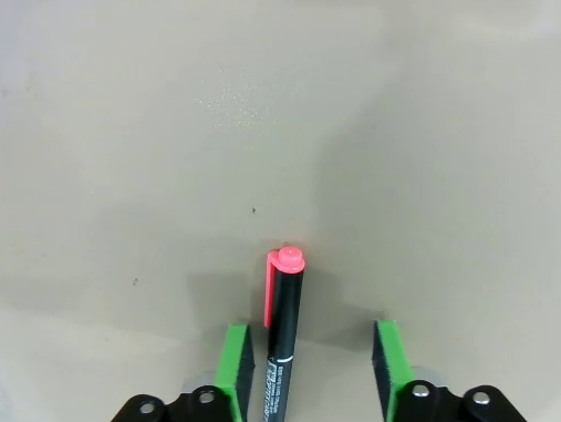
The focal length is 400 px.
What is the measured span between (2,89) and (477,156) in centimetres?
17.6

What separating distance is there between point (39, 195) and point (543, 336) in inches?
9.06

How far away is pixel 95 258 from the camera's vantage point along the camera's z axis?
0.153 m

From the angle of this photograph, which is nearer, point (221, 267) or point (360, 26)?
point (360, 26)

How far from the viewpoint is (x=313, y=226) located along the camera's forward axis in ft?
0.457

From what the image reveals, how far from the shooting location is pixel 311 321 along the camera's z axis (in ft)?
0.515

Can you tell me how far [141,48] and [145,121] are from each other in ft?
0.081

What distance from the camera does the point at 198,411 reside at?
0.097 meters

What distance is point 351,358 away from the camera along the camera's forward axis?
0.164m

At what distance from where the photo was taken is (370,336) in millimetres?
158

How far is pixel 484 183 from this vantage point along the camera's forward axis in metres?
0.127

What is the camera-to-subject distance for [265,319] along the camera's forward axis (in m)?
0.158

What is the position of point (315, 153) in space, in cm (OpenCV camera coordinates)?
(1.1, -1.9, 12.8)

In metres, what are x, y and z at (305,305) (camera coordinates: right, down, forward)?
(0.010, 0.037, 0.154)

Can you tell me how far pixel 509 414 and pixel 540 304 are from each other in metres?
0.083

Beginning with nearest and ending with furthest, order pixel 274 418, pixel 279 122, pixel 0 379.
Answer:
pixel 279 122 < pixel 274 418 < pixel 0 379

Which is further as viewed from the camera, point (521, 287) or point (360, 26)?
point (521, 287)

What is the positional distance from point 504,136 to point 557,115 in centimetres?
2.3

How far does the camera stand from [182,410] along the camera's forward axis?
0.333ft

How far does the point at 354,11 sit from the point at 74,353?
7.73 inches

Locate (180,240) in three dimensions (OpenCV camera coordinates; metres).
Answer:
(-0.037, 0.011, 0.146)

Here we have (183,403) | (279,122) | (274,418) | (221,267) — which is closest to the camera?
(183,403)

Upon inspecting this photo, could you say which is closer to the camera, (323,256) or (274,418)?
(323,256)
